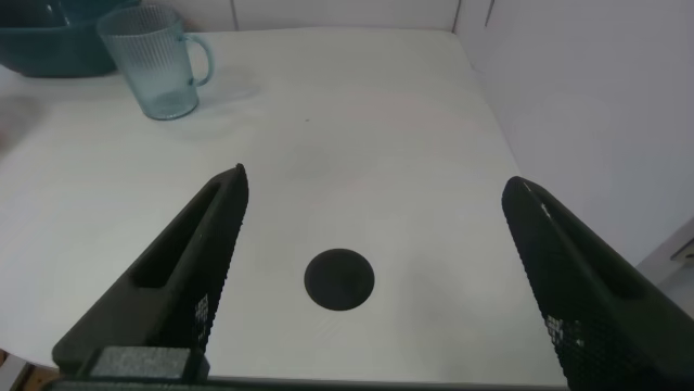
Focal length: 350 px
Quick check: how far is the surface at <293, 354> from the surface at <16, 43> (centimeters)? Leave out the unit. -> 51.3
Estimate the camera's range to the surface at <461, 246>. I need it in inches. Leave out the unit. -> 12.8
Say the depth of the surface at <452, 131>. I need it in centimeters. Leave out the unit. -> 44.4
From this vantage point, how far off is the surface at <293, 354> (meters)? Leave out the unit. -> 0.255
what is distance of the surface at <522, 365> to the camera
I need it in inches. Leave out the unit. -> 10.0
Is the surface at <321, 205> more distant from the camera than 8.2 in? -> yes
